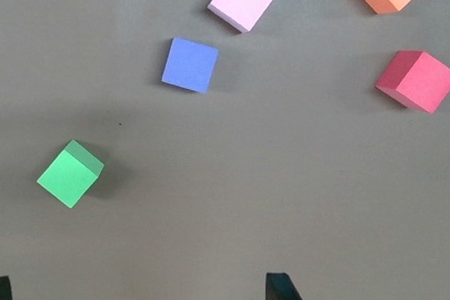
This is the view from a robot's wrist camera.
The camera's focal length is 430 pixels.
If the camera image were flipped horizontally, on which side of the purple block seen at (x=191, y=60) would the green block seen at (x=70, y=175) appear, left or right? right
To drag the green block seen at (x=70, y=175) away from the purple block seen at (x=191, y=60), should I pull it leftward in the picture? yes
